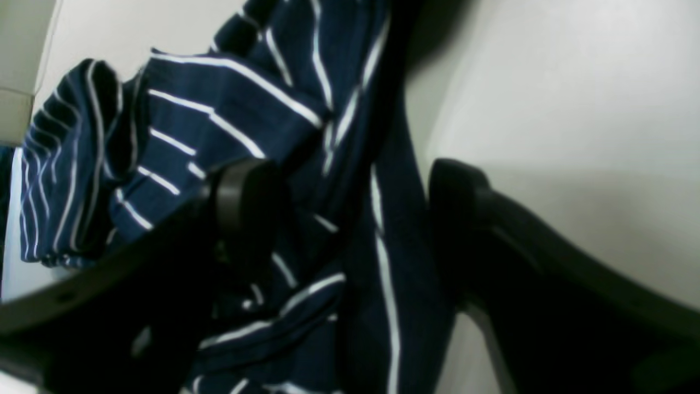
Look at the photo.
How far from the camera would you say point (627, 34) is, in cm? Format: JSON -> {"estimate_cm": 9.6}
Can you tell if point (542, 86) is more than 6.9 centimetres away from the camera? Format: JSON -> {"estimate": true}
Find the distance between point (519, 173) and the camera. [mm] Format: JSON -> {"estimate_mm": 107}
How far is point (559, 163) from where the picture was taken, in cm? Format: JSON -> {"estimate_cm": 10.2}
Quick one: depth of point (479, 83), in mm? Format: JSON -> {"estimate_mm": 119}
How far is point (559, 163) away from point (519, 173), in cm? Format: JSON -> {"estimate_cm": 1.2}
